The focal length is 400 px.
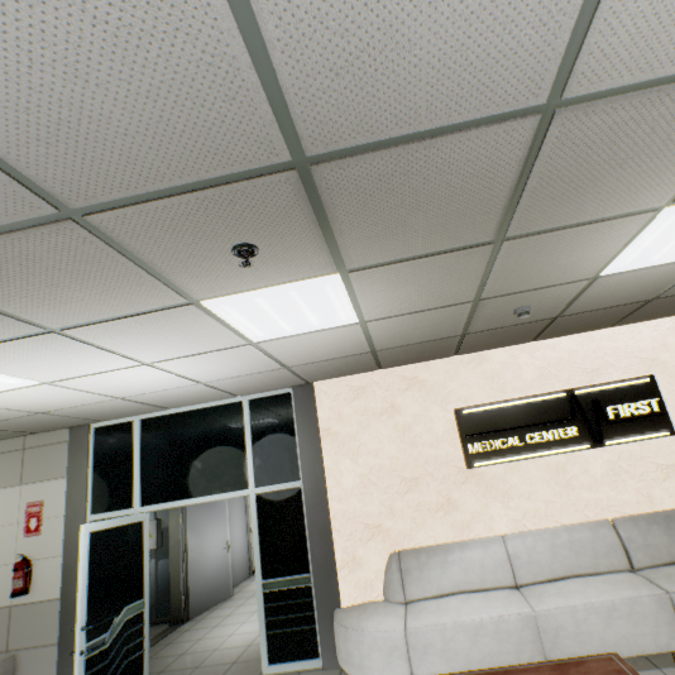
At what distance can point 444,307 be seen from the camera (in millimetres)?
3473

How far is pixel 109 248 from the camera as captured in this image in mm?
2062

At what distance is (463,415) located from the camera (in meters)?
5.00

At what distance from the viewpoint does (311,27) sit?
46.1 inches

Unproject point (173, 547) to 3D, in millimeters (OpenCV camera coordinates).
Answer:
(-2957, 3848, 7543)

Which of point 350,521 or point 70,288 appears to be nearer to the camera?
point 70,288

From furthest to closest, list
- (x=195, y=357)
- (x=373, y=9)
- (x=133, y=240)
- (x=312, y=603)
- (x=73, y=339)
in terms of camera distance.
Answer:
1. (x=312, y=603)
2. (x=195, y=357)
3. (x=73, y=339)
4. (x=133, y=240)
5. (x=373, y=9)

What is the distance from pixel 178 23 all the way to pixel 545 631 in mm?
4840

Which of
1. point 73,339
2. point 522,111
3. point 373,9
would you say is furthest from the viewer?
point 73,339

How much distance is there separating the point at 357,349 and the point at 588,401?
9.79 feet

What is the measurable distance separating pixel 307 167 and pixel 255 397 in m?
4.39

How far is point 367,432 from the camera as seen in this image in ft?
17.1

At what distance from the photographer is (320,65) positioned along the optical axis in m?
1.28

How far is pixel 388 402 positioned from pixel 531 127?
4.05 m

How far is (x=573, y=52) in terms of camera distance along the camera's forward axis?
1336 mm

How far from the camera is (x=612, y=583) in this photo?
374 centimetres

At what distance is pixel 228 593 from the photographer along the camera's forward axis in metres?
8.25

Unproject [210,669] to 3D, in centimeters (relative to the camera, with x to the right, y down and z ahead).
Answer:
(-157, 416, 512)

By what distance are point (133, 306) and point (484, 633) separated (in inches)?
160

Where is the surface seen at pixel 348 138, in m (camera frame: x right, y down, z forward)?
(0.05, -0.76, 1.57)

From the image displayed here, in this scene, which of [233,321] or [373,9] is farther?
[233,321]

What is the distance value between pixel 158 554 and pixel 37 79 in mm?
8579

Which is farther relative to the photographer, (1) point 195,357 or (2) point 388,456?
(2) point 388,456
